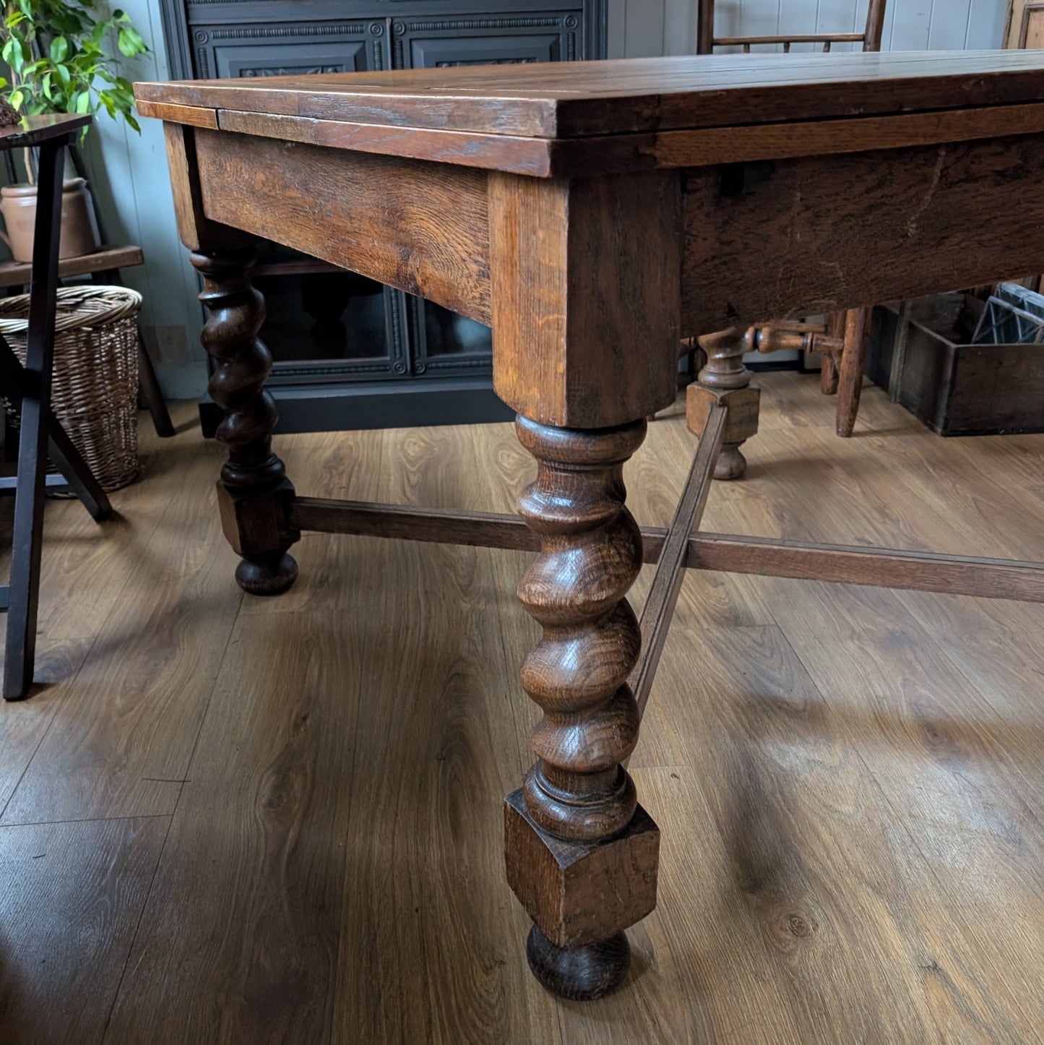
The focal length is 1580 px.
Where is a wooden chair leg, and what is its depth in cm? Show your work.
Location: (852, 370)
Opposite edges: (844, 438), (858, 308)
Apparent size = sqrt((858 - 844)^2 + (438 - 308)^2) = 131 px
Actual size: about 22.3 cm
Distance = focal length * actual size / apparent size = 1580 * 22.3 / 131 = 269.0 cm
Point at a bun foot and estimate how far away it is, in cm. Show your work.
Location: (579, 965)
Opposite edges: (529, 962), (627, 969)
Apparent size = sqrt((627 - 529)^2 + (969 - 962)^2) = 98 px
Actual size: about 8.8 cm
Distance = focal length * actual size / apparent size = 1580 * 8.8 / 98 = 141.9 cm
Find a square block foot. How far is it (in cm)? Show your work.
Location: (581, 876)
Opposite edges: (506, 857), (654, 895)
Apparent size = sqrt((654 - 506)^2 + (895 - 857)^2) = 153 px
Actual size: about 13.2 cm
Distance = focal length * actual size / apparent size = 1580 * 13.2 / 153 = 136.3 cm
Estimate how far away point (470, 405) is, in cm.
294.9
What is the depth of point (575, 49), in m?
2.68
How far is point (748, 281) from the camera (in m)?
1.21
